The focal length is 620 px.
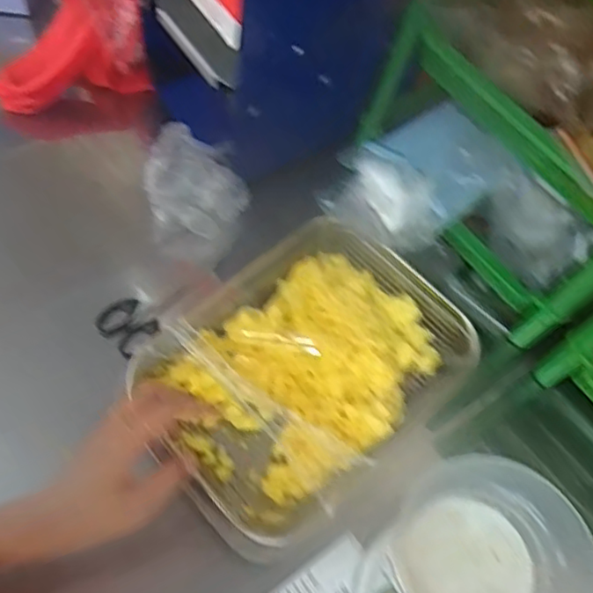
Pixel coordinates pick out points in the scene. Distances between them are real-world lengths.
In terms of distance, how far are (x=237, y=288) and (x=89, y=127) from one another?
388mm

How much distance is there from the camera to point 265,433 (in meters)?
0.571

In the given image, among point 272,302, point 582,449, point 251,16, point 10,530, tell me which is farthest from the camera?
point 582,449

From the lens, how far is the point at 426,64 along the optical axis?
0.615 m

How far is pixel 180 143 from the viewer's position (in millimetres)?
645

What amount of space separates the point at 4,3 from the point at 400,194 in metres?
0.662

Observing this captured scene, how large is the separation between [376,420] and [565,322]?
0.208 meters

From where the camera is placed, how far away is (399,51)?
2.038 ft

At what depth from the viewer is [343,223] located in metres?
0.625

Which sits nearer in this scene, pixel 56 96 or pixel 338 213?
pixel 338 213

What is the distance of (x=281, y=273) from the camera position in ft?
2.012

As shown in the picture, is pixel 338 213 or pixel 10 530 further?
pixel 338 213

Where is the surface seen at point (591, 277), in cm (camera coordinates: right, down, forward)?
(24.7, -1.4, 55.9)

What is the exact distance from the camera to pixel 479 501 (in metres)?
0.546

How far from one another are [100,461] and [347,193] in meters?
0.369

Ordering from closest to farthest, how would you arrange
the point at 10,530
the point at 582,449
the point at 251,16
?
1. the point at 10,530
2. the point at 251,16
3. the point at 582,449

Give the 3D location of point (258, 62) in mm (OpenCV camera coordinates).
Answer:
(-40, -224, 605)

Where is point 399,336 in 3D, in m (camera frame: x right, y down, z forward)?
(0.099, 0.041, 0.621)

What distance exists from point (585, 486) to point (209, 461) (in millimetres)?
402

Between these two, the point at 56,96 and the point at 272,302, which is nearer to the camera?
the point at 272,302

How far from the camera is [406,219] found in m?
0.605

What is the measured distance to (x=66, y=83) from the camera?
713mm

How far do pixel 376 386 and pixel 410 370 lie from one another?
0.165 feet
